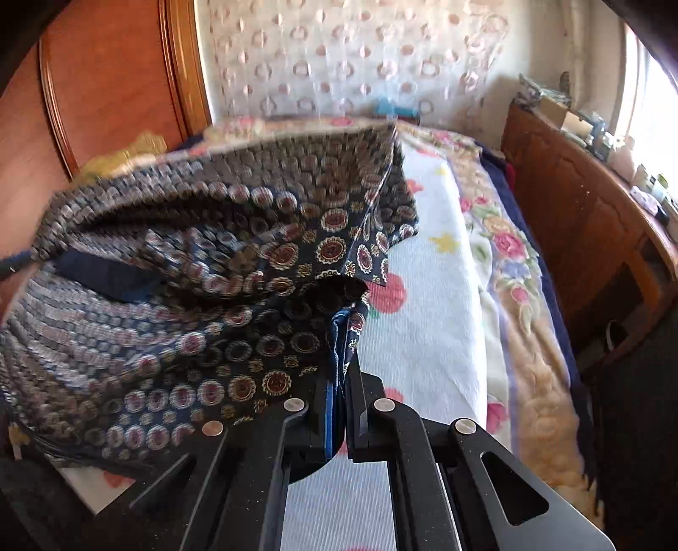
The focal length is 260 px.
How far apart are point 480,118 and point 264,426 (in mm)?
2053

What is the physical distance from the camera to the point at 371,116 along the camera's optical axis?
155.2 cm

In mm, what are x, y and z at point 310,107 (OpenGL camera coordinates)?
(-211, 1300, -1564)

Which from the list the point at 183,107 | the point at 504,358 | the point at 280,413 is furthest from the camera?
the point at 183,107

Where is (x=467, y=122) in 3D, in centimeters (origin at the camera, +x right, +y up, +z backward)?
(89.8, 116.0, -140.5)

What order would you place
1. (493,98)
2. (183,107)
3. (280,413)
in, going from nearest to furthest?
1. (280,413)
2. (183,107)
3. (493,98)

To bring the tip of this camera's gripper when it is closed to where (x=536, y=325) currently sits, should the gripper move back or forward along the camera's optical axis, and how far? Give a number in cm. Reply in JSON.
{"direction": "forward", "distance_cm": 28.0}

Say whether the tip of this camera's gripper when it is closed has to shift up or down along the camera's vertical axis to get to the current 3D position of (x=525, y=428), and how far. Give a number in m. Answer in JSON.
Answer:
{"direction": "down", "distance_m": 0.191}

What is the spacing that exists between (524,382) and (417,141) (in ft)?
3.062

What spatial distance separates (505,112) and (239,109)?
6.616 feet

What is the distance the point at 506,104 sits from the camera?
121.2 cm

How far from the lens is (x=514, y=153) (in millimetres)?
1279

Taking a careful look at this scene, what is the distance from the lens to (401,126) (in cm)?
101.1

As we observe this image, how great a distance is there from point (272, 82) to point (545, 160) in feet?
6.056

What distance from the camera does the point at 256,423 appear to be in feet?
0.220

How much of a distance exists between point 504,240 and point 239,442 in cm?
68.9

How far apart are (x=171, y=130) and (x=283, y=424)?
4.501ft

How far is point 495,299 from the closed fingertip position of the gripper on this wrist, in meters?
0.453

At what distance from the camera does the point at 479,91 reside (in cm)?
120.0

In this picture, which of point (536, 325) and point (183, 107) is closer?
point (536, 325)

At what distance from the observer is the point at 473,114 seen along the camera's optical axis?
4.416 ft

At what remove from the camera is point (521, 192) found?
1.232 metres

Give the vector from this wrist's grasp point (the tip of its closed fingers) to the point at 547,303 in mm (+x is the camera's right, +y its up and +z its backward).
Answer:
(456, 1, -312)

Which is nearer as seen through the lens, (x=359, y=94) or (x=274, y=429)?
(x=274, y=429)

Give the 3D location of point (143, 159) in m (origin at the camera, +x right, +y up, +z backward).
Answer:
(-0.335, 0.220, -0.312)

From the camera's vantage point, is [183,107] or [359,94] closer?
[183,107]

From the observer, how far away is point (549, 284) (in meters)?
0.475
